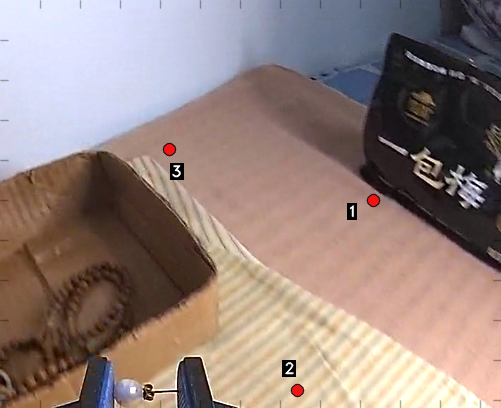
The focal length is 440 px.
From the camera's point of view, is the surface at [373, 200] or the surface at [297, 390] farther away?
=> the surface at [373, 200]
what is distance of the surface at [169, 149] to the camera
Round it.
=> 45 centimeters
